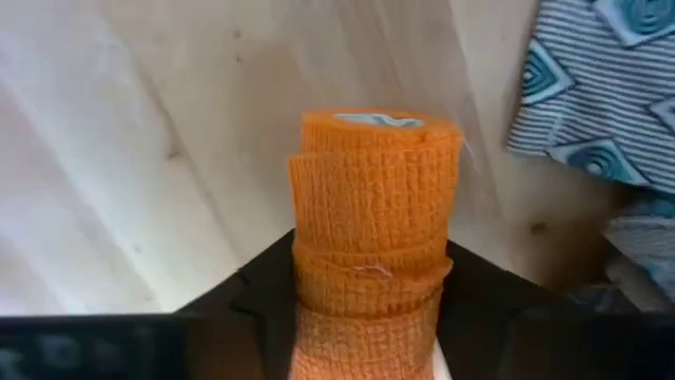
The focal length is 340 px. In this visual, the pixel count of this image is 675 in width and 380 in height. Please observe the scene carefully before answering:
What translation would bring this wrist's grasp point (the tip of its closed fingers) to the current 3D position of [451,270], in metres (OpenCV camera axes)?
(0.017, 0.001, -0.028)

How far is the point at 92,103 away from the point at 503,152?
0.14m

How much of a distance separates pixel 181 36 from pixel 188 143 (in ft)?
0.11

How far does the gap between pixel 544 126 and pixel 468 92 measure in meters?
0.02

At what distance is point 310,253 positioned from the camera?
8.0cm

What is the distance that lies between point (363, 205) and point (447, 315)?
0.118ft

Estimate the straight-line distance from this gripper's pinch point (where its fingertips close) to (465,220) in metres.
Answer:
0.03

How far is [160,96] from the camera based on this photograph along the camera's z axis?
0.11m

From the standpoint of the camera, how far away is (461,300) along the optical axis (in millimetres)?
77

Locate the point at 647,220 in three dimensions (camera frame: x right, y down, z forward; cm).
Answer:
(9.1, 0.9, 10.0)

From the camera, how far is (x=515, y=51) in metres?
0.10

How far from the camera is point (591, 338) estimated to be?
0.04 metres

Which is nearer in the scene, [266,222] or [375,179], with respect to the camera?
[375,179]

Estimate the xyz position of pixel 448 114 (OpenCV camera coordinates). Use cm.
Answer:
(3.4, -2.3, 10.3)

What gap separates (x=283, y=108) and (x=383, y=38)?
3.6 cm

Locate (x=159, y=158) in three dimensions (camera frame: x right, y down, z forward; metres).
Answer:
(-0.062, -0.011, 0.119)

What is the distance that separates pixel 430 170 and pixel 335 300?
3.6 centimetres

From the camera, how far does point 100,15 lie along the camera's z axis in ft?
0.34

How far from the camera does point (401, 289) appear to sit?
7.7 centimetres

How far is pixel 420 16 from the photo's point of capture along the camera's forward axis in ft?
0.31

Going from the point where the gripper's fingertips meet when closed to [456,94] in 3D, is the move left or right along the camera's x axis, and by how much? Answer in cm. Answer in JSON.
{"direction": "right", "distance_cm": 2.4}

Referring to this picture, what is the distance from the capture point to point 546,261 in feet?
0.39

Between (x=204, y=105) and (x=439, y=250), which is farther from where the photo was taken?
(x=204, y=105)

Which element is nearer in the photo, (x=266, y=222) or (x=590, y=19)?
(x=590, y=19)
